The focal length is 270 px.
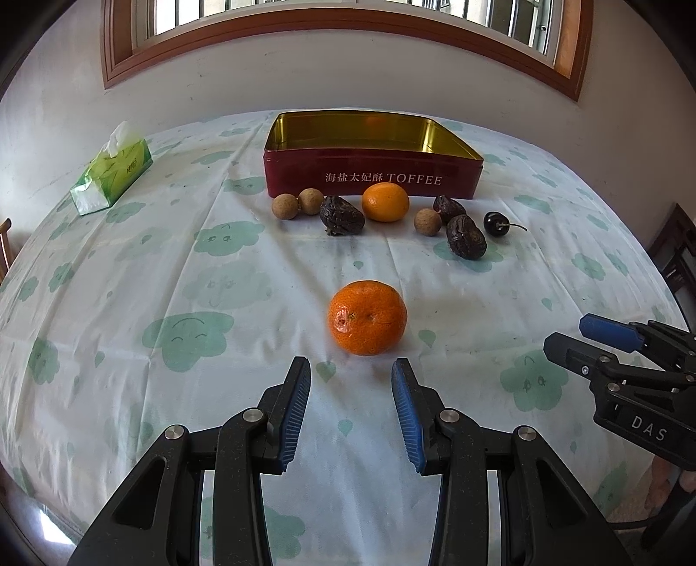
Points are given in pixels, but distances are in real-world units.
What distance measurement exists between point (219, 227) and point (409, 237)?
17.1 centimetres

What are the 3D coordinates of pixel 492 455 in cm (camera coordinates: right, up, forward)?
(4.3, -4.8, 6.2)

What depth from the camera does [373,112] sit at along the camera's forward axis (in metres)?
0.337

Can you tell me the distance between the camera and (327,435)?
0.400 feet

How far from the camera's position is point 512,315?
0.176m

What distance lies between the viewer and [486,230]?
0.766 feet

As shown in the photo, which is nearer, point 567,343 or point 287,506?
point 287,506

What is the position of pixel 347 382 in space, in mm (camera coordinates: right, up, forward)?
(-2, -48, 141)

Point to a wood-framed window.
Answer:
[348, 17]

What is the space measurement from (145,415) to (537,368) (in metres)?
0.257

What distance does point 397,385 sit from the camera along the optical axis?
0.107m

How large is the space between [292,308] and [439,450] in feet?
0.419

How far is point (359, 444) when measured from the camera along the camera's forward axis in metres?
0.119

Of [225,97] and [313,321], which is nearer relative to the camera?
[313,321]

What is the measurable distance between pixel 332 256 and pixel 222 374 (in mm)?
116

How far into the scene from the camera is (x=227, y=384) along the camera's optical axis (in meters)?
0.134

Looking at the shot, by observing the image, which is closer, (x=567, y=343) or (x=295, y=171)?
(x=567, y=343)

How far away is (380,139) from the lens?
1.222 feet

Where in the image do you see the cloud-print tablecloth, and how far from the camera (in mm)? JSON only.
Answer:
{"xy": [130, 278], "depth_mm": 176}

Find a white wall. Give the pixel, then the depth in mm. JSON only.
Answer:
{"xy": [348, 82], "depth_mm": 541}
